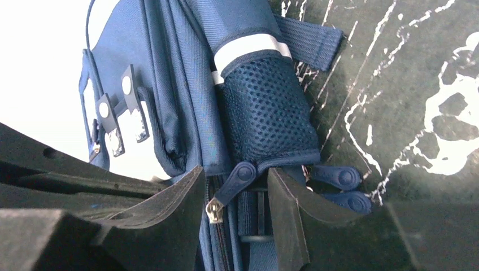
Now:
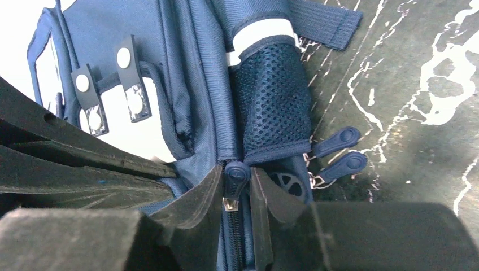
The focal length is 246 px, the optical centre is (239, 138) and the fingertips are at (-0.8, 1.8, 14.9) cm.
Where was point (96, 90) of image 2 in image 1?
[114, 115]
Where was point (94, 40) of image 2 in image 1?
[112, 71]
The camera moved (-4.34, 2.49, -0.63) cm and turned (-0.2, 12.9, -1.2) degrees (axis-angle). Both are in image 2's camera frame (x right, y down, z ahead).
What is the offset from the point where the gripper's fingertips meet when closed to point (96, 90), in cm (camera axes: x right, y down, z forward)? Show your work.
In image 1: (114, 115)
Lens distortion: small
With the camera's turn undone = (114, 115) rotated by (0.2, -12.9, 1.2) degrees = (34, 107)
Disparity in x = 34 - 96 = -62 px
Pixels from centre = 34 - 239 = -205 px
Depth = (focal length × move right - pixels from centre × move ahead) / disparity = (246 × (-4.34) - (-205) × (-0.63)) / (-62) = (-1067.64 - 129.15) / (-62) = -1196.79 / (-62) = 19.3 cm
Right of the camera = (x - centre x) × depth / focal length = (96 - 239) × 19.3 / 246 = -11.2 cm
Down from the camera = (y - centre y) × depth / focal length = (90 - 138) × 19.3 / 246 = -3.8 cm
Offset = (right, down, depth) - fingertips = (-11.2, -3.8, 19.3) - (-0.8, 1.8, 14.9) = (-10.4, -5.6, 4.4) cm
Between the fingers? no
